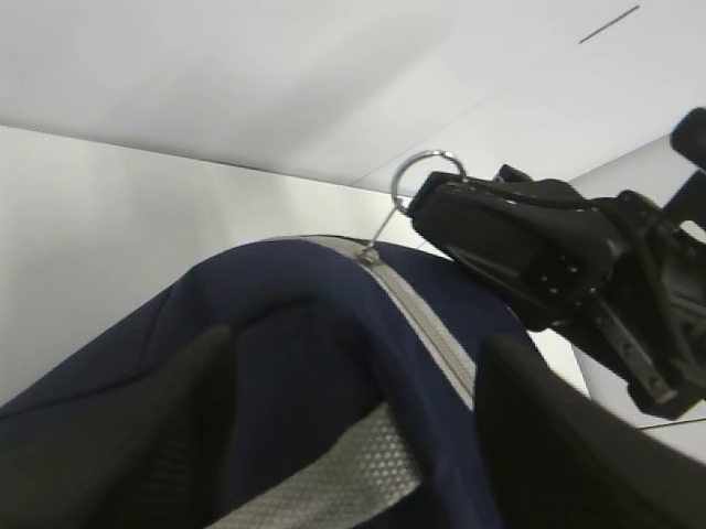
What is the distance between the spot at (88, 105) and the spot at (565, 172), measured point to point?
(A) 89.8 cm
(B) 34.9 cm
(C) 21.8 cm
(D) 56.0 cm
(D)
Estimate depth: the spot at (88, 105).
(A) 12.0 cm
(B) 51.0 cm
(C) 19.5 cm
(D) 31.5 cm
(D)
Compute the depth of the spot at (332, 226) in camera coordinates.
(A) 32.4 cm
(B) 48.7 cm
(B)
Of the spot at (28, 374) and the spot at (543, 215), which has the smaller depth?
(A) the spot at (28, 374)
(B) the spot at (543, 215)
(B)
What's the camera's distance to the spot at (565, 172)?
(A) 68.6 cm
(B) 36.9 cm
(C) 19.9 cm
(A)
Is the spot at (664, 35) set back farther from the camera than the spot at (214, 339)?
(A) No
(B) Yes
(B)
